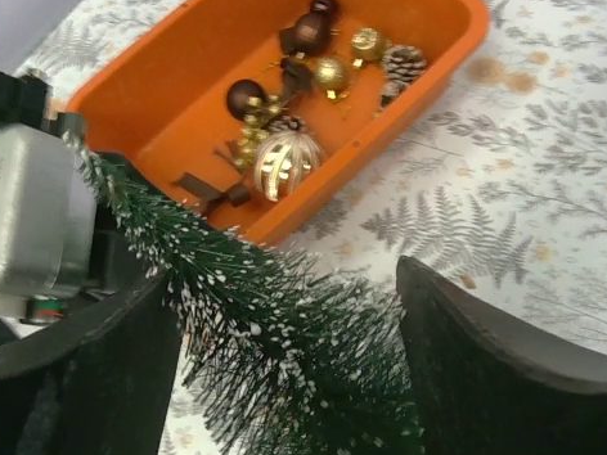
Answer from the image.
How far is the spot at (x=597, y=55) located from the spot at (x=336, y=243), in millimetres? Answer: 342
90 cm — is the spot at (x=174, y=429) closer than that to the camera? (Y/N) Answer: Y
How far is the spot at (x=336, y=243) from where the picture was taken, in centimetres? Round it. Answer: 51
